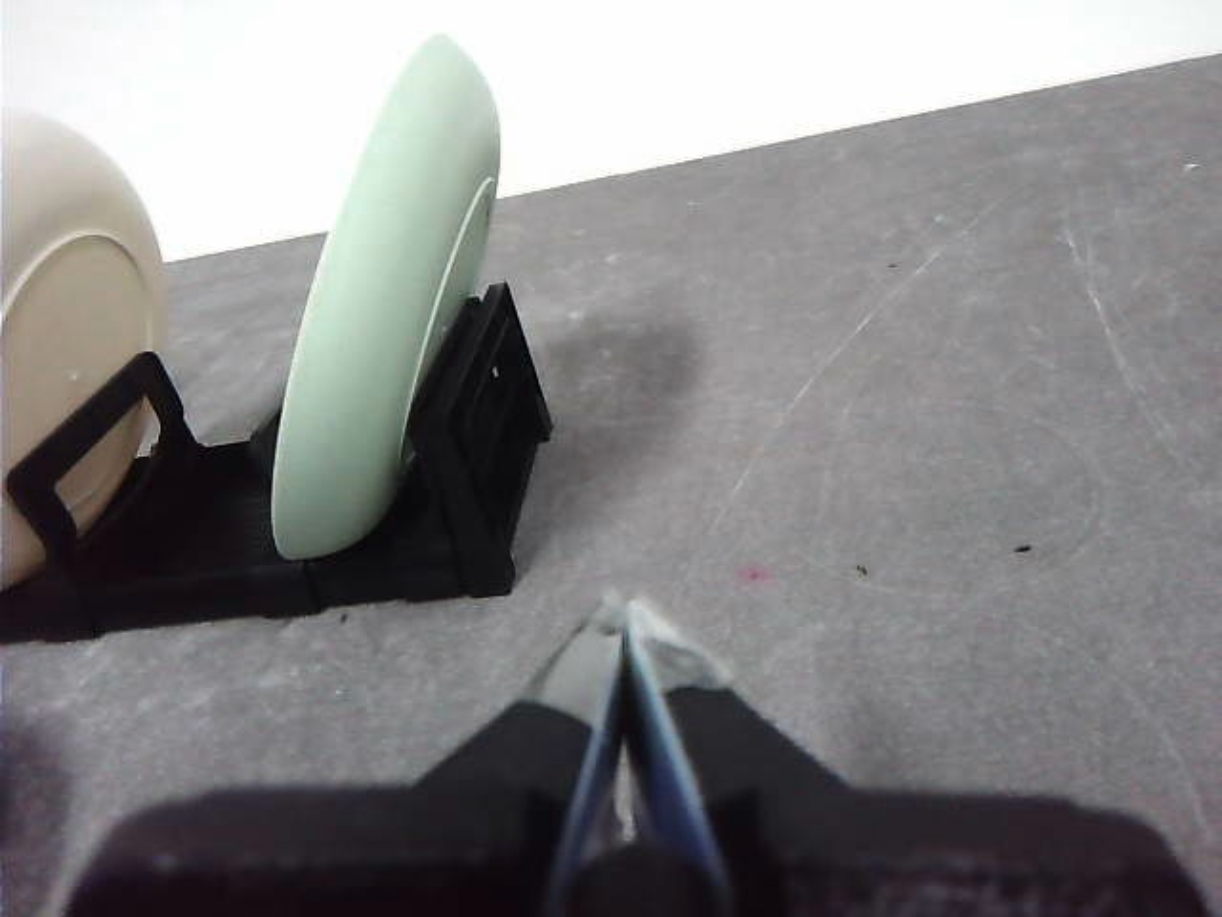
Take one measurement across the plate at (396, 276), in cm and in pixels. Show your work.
Real span ~ 17.8 cm
Edges: (292, 559), (472, 64)
Span in pixels = sqrt((472 - 292)**2 + (559 - 64)**2) = 527 px
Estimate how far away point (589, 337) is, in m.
0.497
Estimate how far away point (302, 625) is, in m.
0.338
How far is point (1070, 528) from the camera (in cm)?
29.3
